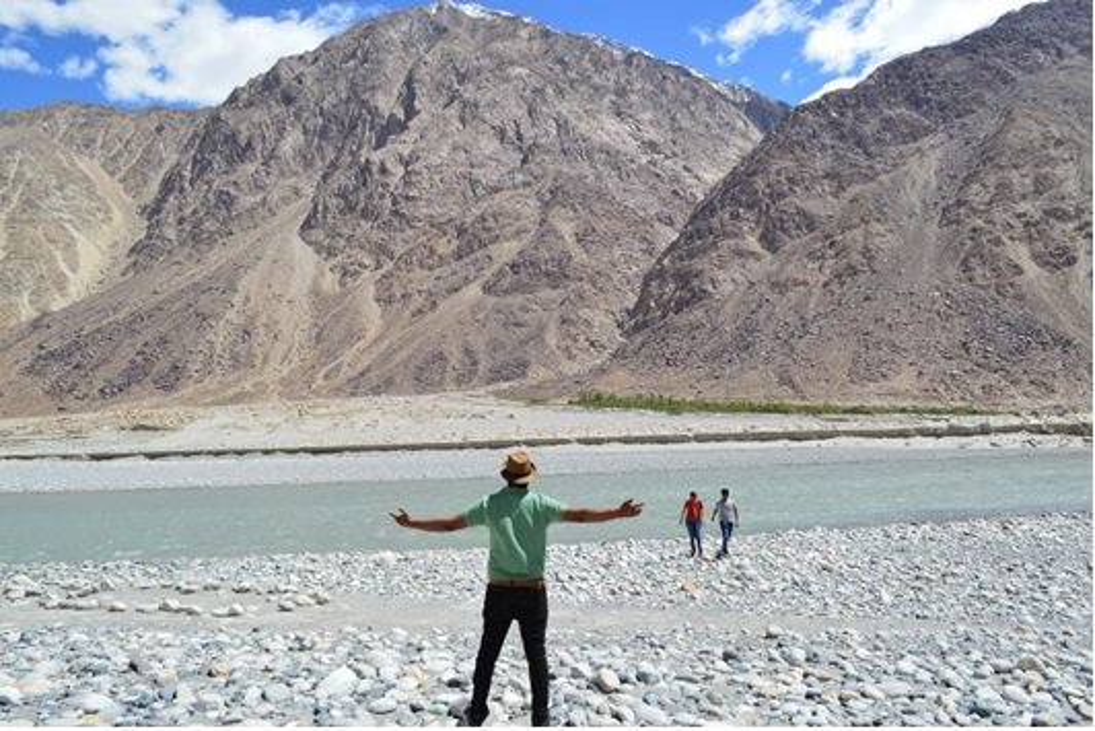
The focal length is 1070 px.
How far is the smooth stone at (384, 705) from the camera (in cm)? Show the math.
Opposite edges: (368, 709), (397, 702)
Real span ≈ 24.8 cm
Span in pixels = √((397 − 368)² + (709 − 702)²) = 30 px
Distance = focal length × real span / span in pixels = 1070 × 24.8 / 30 = 884.5 cm
